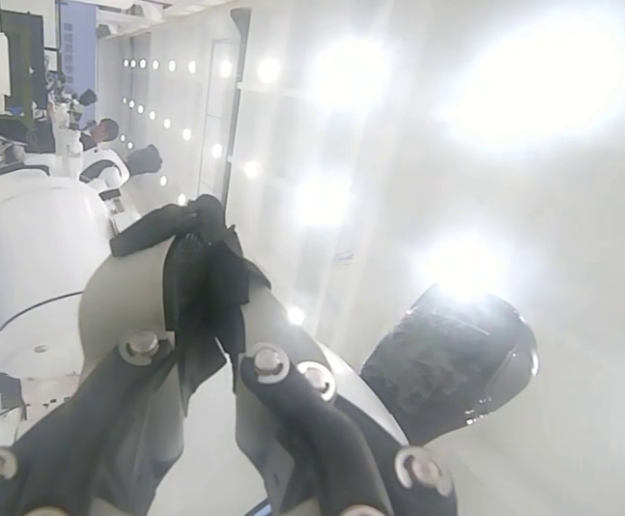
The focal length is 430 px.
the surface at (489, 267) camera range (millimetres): 3010
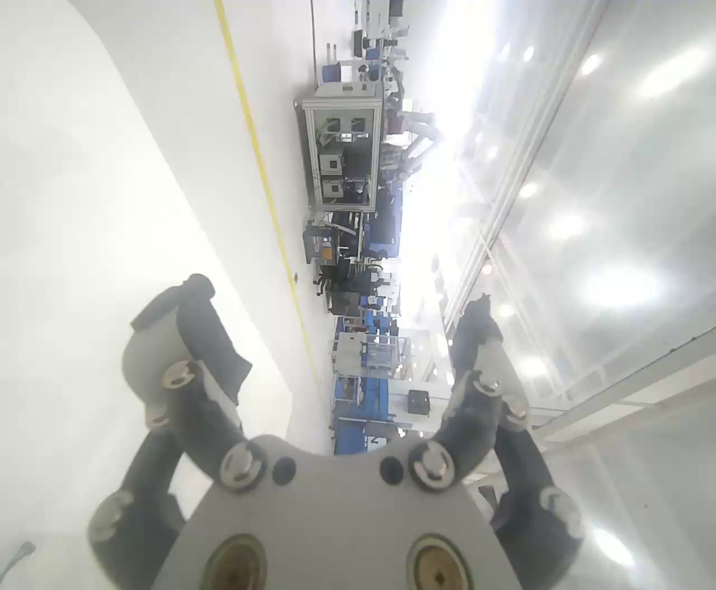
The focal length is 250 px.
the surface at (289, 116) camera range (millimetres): 2449
